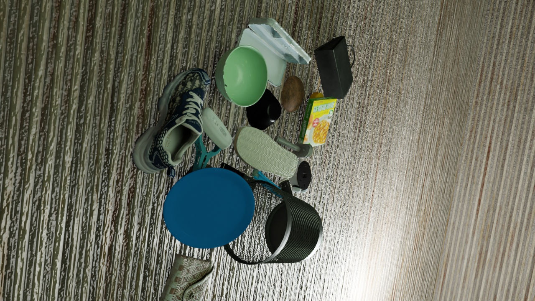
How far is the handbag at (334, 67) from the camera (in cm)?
132.8
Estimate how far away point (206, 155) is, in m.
0.949
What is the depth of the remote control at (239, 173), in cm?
107.7
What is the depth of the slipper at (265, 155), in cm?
111.6
